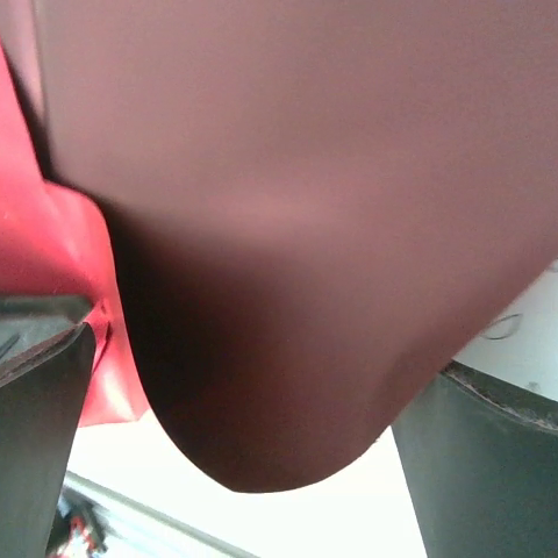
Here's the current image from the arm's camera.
What's the distance between the gripper's fingertips and the paper at (544, 345)? Tell me briefly.
87mm in a straight line.
